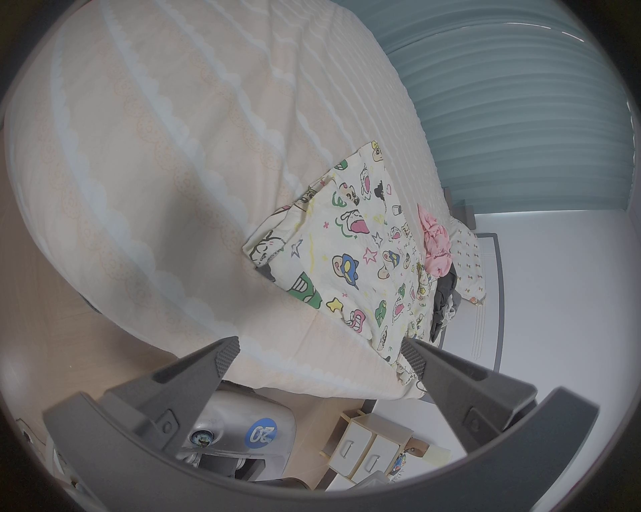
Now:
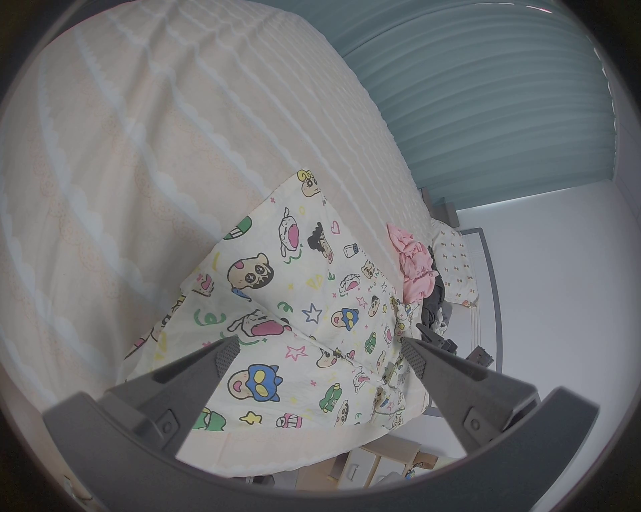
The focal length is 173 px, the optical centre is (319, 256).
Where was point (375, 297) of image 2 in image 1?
[408, 254]
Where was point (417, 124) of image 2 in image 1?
[448, 126]
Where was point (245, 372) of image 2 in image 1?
[341, 258]
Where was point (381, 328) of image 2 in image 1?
[409, 284]
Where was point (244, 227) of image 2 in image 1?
[343, 165]
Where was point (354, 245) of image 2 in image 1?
[399, 207]
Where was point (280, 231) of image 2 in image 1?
[361, 177]
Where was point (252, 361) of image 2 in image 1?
[345, 250]
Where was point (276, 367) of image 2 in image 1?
[357, 263]
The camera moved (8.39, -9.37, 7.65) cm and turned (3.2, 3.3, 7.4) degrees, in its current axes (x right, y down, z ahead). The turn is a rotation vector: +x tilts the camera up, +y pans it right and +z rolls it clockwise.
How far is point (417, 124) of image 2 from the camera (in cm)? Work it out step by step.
Same point in image 1: (448, 126)
Lens distortion: too large to triangulate
Estimated depth: about 97.3 cm
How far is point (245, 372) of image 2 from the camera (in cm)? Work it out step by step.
Same point in image 1: (341, 258)
Lens distortion: too large to triangulate
Estimated depth: about 13.2 cm
